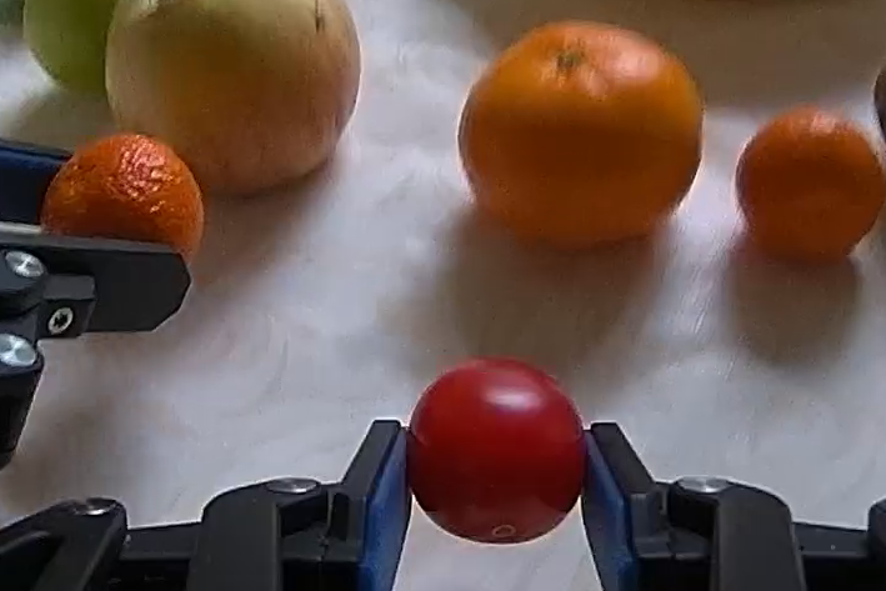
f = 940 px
**Question:** gripper aperture needed for the red cherry tomato? Give it in mm.
**Answer:** 26 millimetres

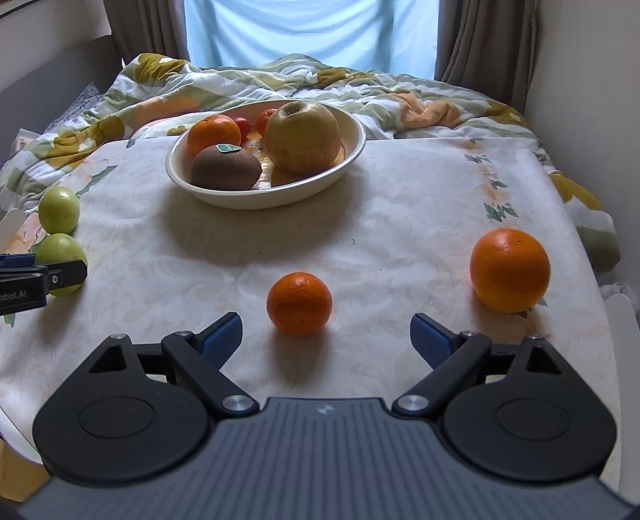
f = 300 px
**Question:** gripper aperture needed for the small orange at column 299, row 301? Give it in mm.
**Answer:** 36 millimetres

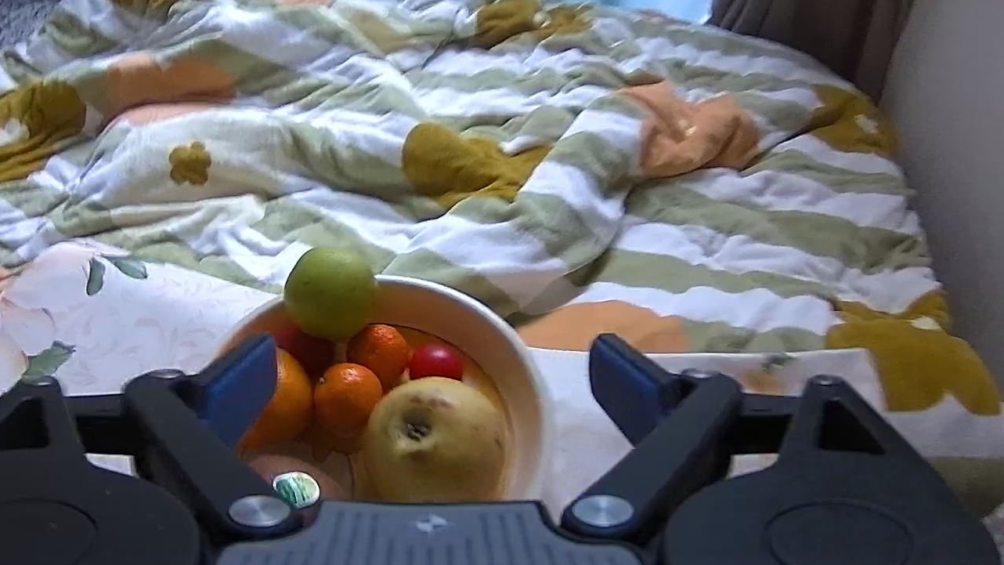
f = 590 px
**Question:** gripper aperture needed for the green apple at column 330, row 292? Give it in mm.
**Answer:** 54 millimetres

